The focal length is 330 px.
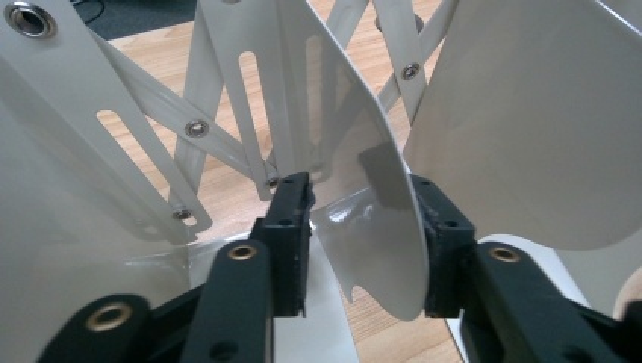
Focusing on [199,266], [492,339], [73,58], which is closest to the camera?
[492,339]

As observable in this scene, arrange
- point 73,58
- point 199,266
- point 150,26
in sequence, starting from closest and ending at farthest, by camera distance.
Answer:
point 73,58 < point 199,266 < point 150,26

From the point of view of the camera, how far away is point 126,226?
16.0 centimetres

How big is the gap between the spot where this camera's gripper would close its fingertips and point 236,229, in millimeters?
123

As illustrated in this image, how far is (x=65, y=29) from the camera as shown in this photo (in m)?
0.090

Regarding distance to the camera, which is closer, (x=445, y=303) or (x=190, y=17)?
(x=445, y=303)

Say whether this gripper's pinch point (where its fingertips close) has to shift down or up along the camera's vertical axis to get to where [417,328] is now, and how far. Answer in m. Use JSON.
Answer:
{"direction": "down", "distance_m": 0.076}

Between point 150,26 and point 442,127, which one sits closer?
point 442,127

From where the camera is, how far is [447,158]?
16.2cm

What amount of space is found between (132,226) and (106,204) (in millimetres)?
22

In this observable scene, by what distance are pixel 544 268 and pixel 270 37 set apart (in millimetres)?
207

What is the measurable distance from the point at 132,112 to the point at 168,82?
0.629ft

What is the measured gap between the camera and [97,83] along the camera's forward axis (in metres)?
0.105

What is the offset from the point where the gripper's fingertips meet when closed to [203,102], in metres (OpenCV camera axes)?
(-0.058, -0.040, 0.020)

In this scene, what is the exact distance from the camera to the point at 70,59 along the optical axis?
9.6 cm

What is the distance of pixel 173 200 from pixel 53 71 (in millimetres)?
82

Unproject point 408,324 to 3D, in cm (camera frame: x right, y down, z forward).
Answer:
(4.9, 8.1, 18.6)

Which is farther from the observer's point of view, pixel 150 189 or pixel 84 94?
pixel 150 189

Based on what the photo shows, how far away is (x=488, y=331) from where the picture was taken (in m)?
0.064

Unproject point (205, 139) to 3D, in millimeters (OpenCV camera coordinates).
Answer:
(-51, -19, 145)

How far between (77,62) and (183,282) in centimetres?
13.4

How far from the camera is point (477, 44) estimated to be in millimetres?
129

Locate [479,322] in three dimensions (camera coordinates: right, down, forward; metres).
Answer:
(0.032, 0.029, 0.067)

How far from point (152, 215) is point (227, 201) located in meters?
0.064

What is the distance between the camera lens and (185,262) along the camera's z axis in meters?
0.202

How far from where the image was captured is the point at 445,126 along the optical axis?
0.155 m

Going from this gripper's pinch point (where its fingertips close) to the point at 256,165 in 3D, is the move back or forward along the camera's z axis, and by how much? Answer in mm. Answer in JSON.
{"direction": "forward", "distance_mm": 51}
